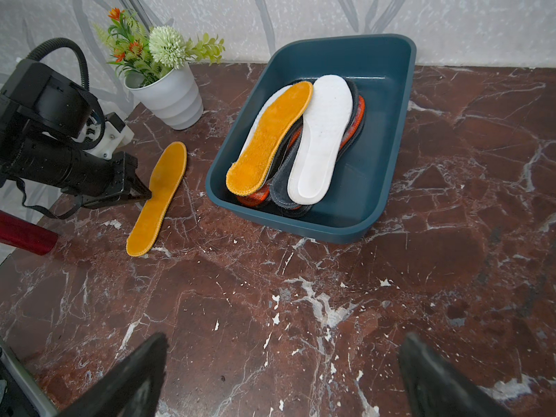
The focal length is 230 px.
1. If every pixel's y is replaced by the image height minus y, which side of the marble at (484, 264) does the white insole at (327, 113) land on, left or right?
left
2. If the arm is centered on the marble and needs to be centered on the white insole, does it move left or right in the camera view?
left
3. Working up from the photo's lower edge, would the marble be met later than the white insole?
no
